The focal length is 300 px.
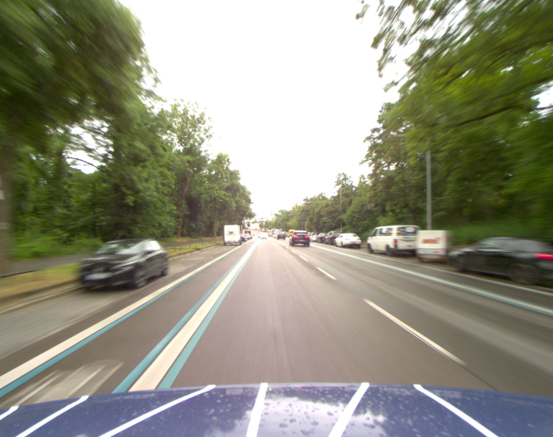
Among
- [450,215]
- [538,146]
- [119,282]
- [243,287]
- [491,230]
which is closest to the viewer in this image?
[119,282]

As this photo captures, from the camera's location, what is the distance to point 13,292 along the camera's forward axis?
23.4ft

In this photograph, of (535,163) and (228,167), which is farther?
(228,167)

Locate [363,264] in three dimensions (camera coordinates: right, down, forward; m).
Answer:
(4.46, 2.40, 15.58)

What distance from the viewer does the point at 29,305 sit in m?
6.81

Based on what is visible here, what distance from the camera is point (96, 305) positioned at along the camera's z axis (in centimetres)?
714

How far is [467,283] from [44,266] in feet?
56.3

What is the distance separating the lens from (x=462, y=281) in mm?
10569

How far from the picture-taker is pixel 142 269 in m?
8.69

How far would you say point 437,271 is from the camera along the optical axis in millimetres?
14810

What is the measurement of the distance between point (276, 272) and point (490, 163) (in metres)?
15.4

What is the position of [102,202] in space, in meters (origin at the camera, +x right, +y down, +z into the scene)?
(-16.87, -1.51, 28.20)

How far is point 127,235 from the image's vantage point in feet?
84.3

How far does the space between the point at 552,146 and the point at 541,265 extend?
686cm

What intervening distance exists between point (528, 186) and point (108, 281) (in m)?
16.2

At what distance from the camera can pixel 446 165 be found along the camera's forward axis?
2107 cm

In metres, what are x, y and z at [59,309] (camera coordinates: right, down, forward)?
(-5.18, 2.16, 6.80)

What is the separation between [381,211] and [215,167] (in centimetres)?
2280

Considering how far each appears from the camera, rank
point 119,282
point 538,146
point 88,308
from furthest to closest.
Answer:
point 538,146 → point 119,282 → point 88,308

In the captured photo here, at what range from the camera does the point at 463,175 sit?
19.3m

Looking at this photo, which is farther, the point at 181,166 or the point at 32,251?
the point at 181,166

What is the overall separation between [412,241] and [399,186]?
29.9 feet

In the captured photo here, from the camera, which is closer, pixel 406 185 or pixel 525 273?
pixel 525 273
